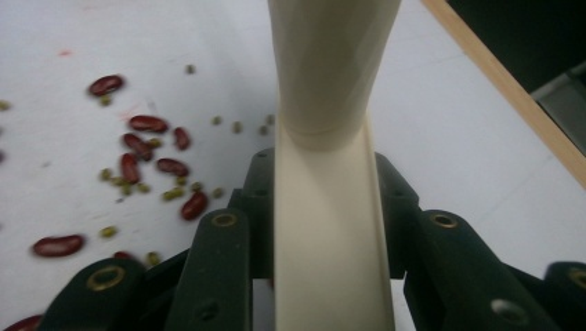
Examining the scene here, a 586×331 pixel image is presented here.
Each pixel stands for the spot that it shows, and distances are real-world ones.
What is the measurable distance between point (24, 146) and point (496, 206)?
0.261 m

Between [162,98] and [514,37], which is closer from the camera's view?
[162,98]

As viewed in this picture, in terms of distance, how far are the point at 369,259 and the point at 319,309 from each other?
0.054 ft

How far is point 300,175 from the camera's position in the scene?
8.5 centimetres

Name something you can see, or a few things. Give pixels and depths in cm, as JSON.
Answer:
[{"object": "cream brush", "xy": [325, 207], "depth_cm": 7.9}, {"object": "small green seeds", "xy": [172, 193], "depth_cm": 12.8}]

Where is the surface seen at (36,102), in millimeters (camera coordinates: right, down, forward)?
(-109, -27, 127)

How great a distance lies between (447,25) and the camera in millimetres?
343

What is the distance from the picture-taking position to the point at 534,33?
4.126ft

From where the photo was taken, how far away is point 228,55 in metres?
0.178

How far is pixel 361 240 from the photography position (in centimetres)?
7.5

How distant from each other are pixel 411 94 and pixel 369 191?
17.1cm

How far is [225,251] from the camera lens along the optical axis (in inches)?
2.44

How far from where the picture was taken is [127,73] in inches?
5.86

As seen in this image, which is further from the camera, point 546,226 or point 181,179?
point 546,226

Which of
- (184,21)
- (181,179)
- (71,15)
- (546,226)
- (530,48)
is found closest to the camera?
(181,179)

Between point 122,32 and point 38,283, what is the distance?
0.126 meters

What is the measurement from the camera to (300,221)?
0.254ft

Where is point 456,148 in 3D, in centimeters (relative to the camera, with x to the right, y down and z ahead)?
(11.8, -1.2, 21.6)
